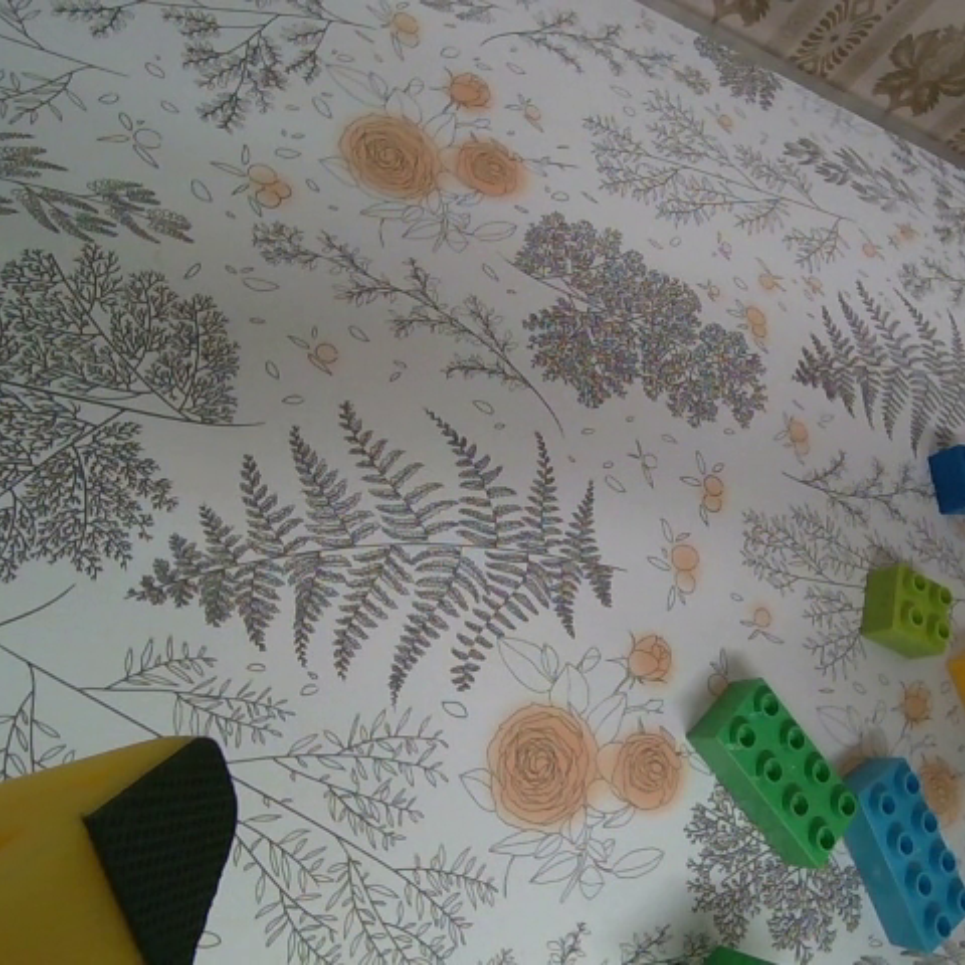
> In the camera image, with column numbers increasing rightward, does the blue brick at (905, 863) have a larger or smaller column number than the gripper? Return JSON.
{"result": "larger"}
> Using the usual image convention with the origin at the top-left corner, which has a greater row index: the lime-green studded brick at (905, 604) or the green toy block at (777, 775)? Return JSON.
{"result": "the green toy block"}
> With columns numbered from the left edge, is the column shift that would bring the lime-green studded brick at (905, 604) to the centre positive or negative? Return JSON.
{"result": "negative"}
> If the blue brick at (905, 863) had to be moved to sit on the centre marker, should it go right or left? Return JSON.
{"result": "left"}
